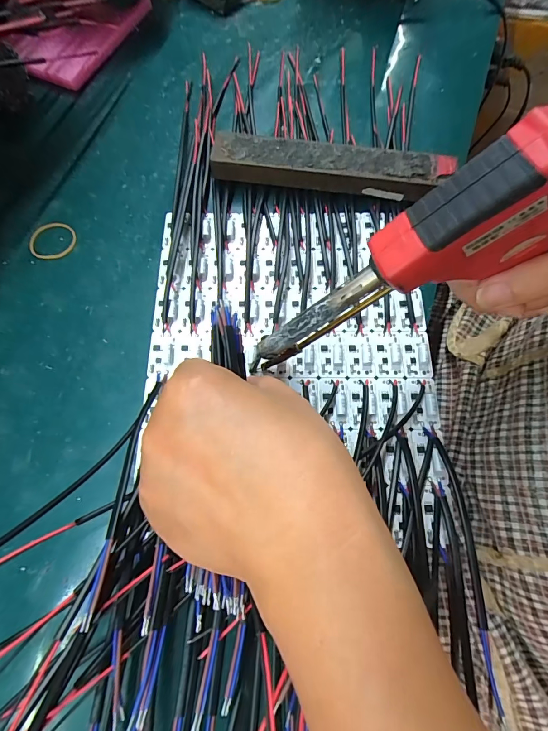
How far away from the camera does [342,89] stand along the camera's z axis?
32.6 centimetres

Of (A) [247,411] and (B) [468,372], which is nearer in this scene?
(A) [247,411]

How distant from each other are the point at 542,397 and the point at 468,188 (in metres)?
0.189

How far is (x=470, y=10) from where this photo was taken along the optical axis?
0.359m

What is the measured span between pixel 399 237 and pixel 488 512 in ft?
0.738

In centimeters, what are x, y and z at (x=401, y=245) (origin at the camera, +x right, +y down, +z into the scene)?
(5.7, -5.4, 15.5)

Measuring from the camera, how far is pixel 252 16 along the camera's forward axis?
0.365m

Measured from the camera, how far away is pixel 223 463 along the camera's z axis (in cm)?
12.9

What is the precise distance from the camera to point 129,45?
1.159ft

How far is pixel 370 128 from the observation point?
313 mm

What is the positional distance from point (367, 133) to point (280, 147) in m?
0.095

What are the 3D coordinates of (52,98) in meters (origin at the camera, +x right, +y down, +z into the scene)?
(-0.210, -0.254, 0.330)

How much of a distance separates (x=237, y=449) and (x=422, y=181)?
25.2 centimetres

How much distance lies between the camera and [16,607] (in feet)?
0.652

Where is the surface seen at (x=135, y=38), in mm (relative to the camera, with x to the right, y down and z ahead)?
(-142, -335, 356)

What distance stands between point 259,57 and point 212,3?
0.305 ft

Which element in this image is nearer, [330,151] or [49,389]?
[49,389]

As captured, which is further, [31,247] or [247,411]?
[31,247]

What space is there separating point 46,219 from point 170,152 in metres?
0.119

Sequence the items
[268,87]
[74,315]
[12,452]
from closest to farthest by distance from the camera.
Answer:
1. [12,452]
2. [74,315]
3. [268,87]

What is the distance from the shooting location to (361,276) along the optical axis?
0.178 metres

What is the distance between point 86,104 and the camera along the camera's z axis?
32.7cm

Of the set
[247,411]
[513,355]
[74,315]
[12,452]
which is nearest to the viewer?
[247,411]
